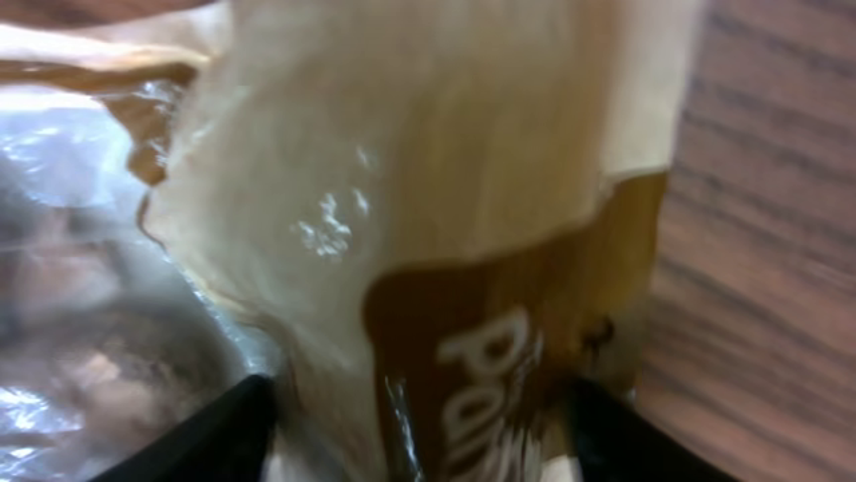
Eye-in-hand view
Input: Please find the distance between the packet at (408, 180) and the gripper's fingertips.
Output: 4.9 centimetres
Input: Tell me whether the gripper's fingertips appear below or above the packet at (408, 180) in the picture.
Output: below
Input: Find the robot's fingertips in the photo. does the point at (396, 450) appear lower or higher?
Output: lower
